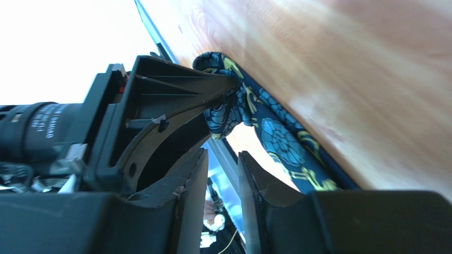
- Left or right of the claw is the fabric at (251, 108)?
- right
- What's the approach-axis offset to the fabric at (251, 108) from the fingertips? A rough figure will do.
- about 4cm
